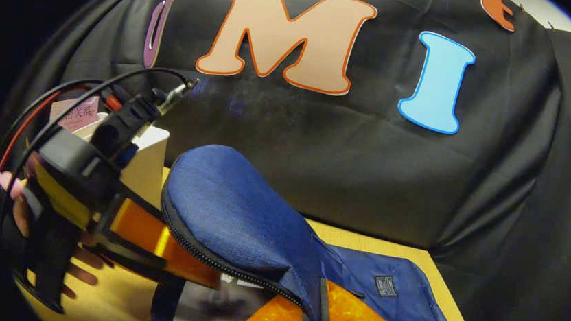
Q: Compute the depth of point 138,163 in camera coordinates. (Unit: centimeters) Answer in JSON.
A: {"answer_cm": 28.4}
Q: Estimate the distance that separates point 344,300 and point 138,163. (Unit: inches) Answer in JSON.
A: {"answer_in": 13.2}
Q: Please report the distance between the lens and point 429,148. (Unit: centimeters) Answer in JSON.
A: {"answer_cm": 41.1}
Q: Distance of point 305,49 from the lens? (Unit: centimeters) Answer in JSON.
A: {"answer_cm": 41.3}
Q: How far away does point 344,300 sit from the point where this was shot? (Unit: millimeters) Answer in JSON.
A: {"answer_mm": 94}
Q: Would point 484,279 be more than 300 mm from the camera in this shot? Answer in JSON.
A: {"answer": true}
